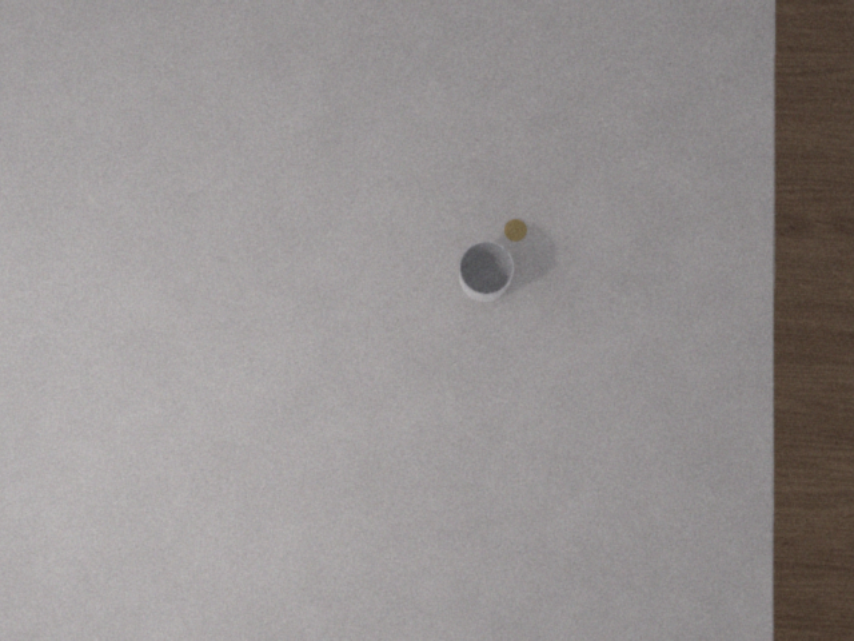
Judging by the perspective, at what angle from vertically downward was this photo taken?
9°.
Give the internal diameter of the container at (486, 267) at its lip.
47mm.
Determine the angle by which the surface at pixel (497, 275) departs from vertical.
90°.
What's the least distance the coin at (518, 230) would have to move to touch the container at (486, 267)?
22mm.
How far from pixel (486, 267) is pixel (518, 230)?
48mm.
